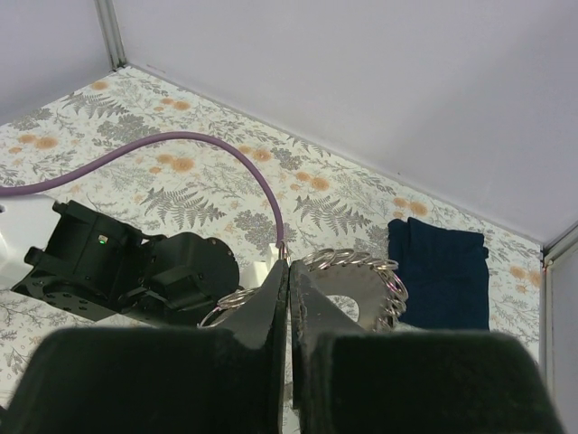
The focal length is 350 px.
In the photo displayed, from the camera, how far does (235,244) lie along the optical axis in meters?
0.622

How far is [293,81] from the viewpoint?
0.786 metres

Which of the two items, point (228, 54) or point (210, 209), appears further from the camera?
point (228, 54)

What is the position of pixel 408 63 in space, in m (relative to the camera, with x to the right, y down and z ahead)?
(0.216, -0.292, 0.652)

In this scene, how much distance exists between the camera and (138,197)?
659mm

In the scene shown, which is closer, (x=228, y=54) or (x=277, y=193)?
(x=277, y=193)

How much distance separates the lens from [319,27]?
68.5 cm

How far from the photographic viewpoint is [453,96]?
2.143 feet

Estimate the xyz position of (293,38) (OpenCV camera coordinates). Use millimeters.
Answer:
(2, -375, 722)

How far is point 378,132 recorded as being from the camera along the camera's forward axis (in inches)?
30.31

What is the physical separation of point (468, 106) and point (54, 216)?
2.206 feet

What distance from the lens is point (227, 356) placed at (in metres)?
0.033

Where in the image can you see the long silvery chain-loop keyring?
[351, 259]

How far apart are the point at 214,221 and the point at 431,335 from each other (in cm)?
63.4

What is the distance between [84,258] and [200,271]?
93 mm

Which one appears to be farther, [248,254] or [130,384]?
[248,254]

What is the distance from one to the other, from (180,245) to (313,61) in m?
0.578

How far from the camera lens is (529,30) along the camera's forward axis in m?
0.543
